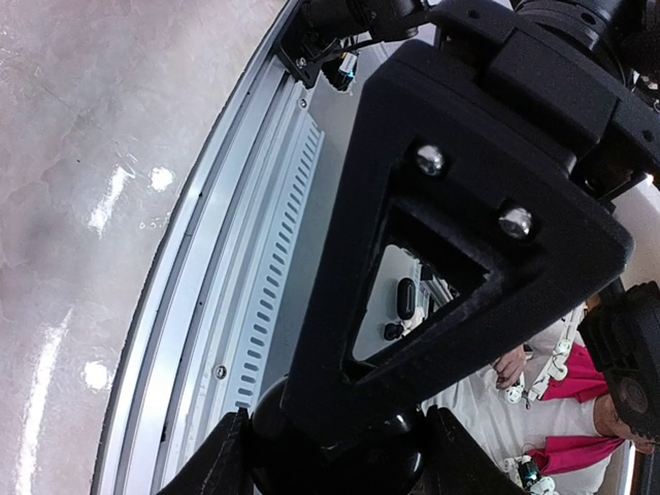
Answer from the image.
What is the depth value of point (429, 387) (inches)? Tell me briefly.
About 2.8 in from the camera.
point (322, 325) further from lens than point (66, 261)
Nope.
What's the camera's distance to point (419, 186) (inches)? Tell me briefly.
I'd estimate 2.7 in.
